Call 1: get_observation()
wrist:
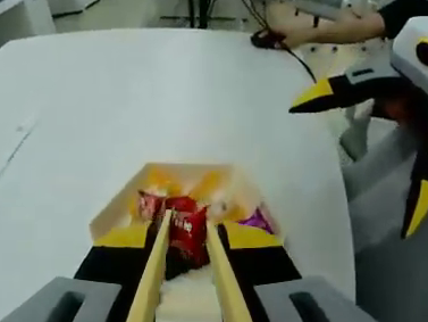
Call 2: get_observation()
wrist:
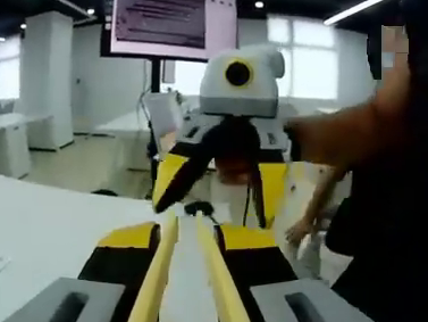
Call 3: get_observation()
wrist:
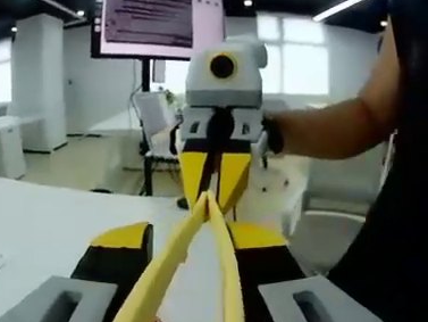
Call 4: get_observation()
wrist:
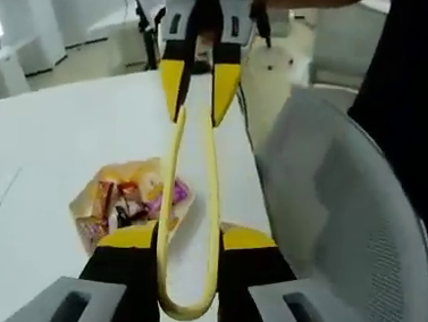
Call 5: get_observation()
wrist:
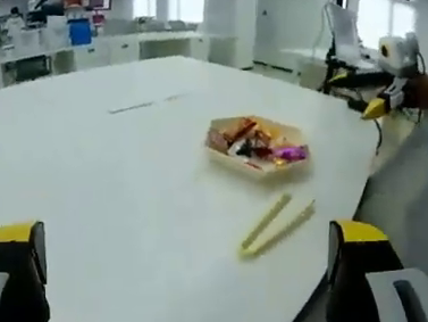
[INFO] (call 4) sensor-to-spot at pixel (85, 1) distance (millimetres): 3323
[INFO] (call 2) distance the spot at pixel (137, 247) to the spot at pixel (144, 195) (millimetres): 2497
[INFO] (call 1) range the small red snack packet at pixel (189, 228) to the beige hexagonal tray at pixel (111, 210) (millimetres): 180
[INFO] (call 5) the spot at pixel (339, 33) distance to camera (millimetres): 842
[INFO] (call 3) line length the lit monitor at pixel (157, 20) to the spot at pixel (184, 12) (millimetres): 141
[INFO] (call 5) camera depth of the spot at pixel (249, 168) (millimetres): 373
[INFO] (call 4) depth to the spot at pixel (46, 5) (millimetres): 2778
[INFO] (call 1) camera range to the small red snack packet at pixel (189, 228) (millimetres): 130
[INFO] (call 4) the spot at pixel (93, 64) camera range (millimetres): 3089
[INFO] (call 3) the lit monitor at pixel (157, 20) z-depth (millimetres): 798
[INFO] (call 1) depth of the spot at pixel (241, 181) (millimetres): 306
